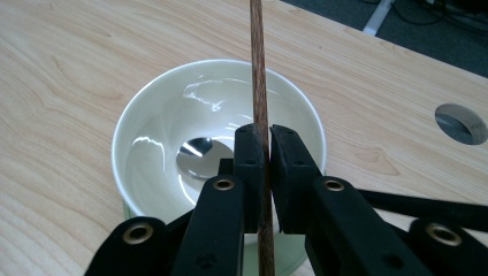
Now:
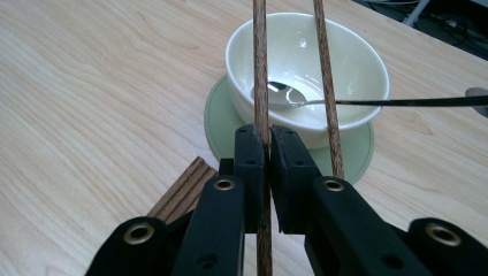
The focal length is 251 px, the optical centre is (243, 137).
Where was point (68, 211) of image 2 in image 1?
out of view
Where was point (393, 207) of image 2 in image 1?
out of view
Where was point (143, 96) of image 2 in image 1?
[51, 172]
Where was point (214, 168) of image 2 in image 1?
hidden
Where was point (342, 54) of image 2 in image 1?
[276, 103]
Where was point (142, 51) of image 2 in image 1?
[53, 110]
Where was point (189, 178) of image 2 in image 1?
out of view
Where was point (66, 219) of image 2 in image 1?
out of view
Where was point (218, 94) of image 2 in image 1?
hidden
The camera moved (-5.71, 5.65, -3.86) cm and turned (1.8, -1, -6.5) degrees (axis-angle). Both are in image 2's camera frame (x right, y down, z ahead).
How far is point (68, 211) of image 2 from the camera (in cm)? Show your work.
Same point in image 1: out of view, so can't triangulate
Depth ≈ 17.8 cm
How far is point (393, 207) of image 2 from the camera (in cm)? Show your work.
Same point in image 1: out of view, so can't triangulate
Depth ≈ 20.3 cm
